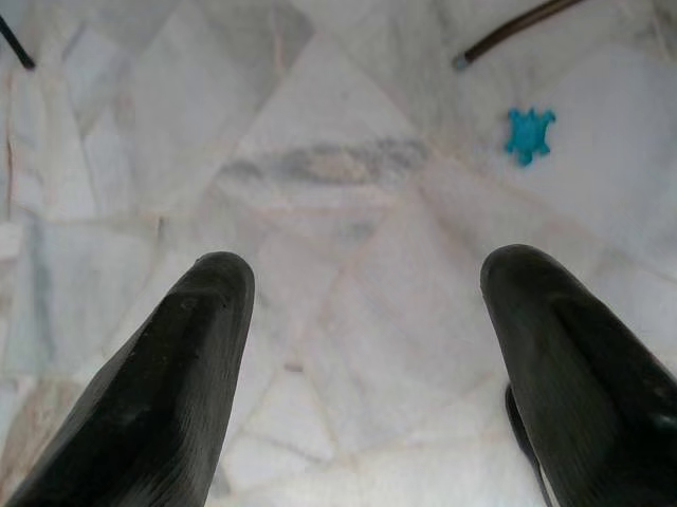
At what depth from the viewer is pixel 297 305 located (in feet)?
2.39

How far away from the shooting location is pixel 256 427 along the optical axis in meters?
0.71

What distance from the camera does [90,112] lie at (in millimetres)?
910

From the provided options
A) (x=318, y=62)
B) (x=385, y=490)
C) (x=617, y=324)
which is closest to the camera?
(x=617, y=324)

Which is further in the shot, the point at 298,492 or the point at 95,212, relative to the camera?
the point at 95,212

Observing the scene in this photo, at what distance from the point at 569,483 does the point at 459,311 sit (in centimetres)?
62.2

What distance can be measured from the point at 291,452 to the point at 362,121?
575 mm

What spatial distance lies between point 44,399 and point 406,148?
0.84 m

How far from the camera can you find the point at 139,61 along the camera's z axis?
901 mm

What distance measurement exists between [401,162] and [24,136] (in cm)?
83.7

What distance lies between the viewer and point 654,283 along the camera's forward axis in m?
0.61

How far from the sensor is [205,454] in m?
0.07

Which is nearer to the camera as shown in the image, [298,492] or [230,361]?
[230,361]

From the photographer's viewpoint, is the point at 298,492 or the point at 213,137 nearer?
the point at 298,492

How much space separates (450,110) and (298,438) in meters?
0.60

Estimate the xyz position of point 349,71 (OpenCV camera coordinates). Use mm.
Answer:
(15, -347, 793)

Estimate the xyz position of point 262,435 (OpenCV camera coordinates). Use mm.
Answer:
(-130, 295, 710)

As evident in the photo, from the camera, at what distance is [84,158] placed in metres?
0.90

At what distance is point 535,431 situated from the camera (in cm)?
7.9

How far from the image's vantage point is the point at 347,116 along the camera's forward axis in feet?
2.53

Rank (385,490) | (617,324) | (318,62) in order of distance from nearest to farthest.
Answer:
(617,324) < (385,490) < (318,62)

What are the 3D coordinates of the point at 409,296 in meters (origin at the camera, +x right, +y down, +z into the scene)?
(0.110, 0.062, 0.691)

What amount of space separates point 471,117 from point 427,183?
13.0 cm
